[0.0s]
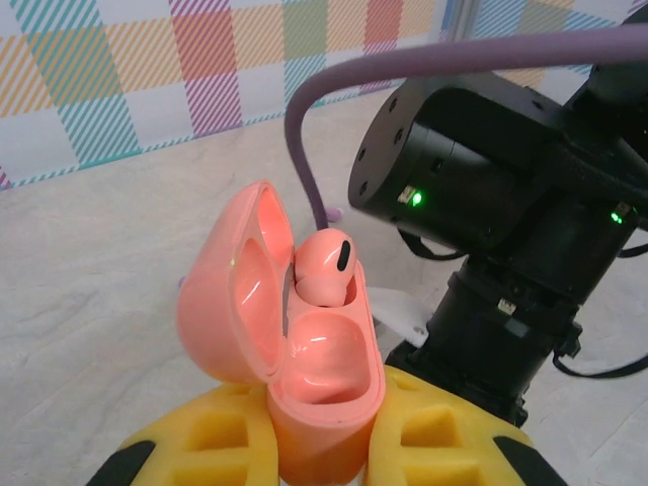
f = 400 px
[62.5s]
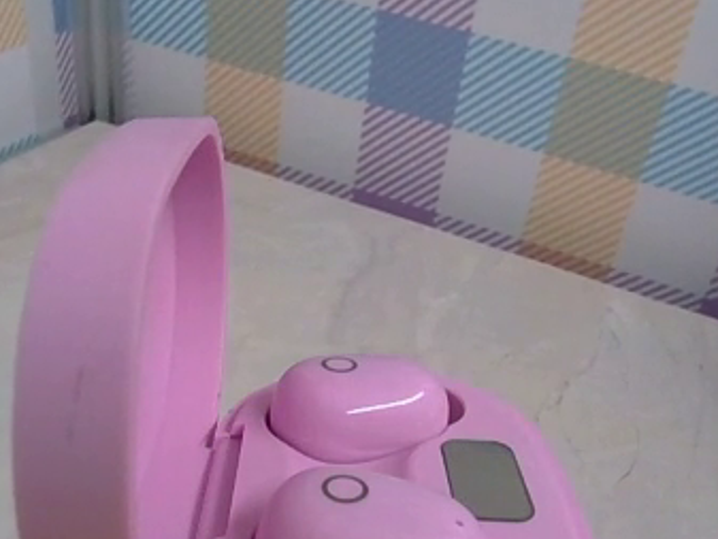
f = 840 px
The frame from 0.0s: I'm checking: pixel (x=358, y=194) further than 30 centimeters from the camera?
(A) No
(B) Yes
A
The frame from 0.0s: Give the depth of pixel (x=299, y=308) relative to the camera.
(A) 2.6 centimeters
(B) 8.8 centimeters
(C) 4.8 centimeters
B
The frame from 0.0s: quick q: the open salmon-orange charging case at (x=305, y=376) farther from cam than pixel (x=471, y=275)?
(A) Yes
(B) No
B
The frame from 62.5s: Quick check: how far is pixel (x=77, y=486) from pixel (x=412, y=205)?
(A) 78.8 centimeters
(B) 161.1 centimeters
A
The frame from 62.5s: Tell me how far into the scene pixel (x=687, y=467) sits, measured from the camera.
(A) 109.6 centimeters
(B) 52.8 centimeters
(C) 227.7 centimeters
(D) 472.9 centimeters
B
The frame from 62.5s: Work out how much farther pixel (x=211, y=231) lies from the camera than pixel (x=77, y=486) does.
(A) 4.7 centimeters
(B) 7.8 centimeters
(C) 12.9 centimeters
A
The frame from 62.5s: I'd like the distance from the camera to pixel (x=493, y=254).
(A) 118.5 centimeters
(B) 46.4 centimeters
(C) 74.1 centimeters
C
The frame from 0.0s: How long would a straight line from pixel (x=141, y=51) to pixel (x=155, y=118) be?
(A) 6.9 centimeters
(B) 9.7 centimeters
B
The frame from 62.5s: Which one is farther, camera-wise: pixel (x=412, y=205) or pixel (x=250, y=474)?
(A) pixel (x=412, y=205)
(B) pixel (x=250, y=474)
A
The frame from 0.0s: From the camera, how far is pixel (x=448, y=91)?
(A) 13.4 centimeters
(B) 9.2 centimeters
A
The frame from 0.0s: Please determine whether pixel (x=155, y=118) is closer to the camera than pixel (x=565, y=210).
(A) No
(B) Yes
A
